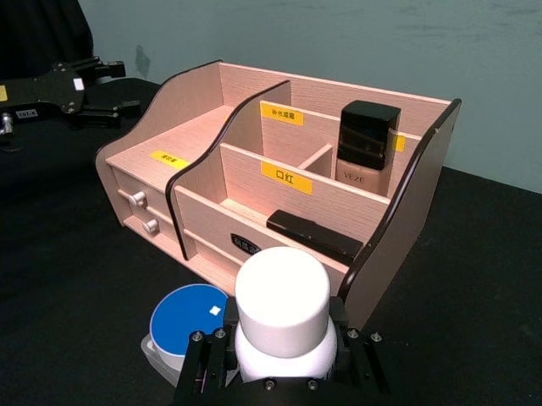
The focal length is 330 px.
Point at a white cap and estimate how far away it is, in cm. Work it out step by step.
Location: (283, 282)
Edges: (282, 247), (282, 357)
Size in pixels = 357 - 247 = 110 px
True size ≈ 4.1 cm
Distance = focal length × true size / size in pixels = 330 × 4.1 / 110 = 12.3 cm
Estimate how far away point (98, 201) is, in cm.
42.1
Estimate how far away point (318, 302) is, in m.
0.115
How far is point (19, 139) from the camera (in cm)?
59.0
